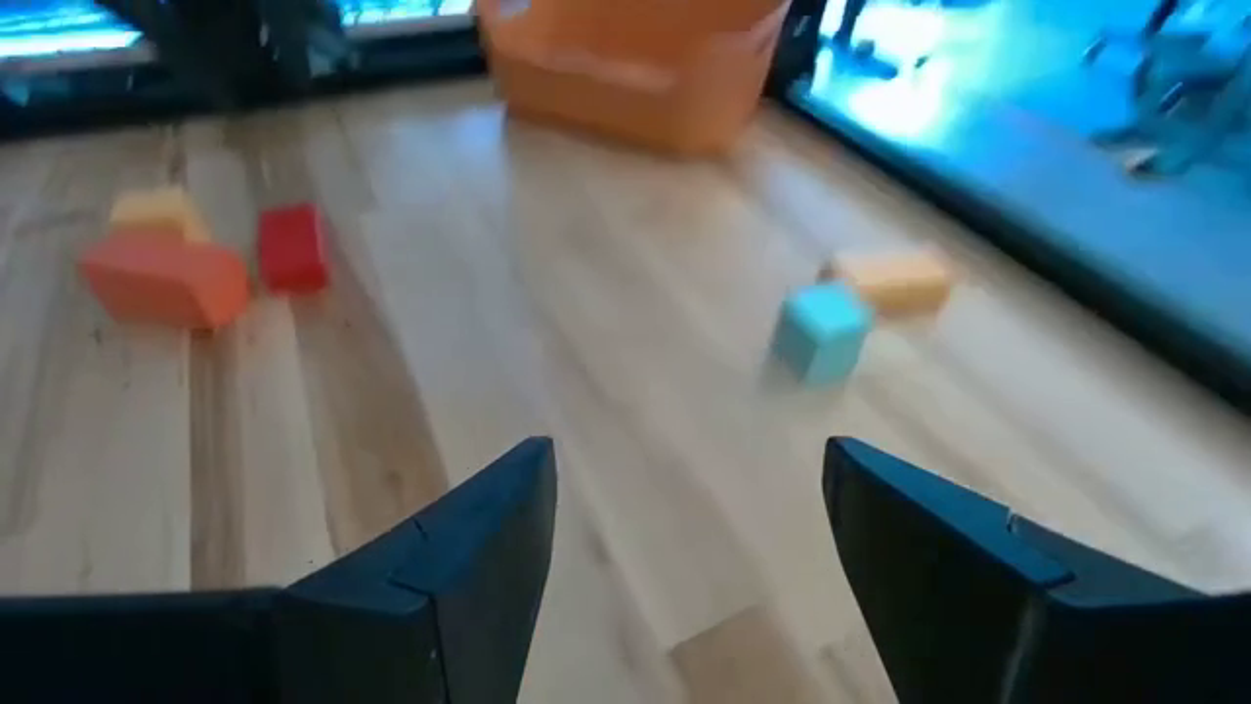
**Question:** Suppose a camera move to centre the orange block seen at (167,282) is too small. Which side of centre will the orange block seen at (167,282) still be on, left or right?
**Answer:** left

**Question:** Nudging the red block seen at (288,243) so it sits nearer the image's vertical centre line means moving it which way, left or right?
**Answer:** right

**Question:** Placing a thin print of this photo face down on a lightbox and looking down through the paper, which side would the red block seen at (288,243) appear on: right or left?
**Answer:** right

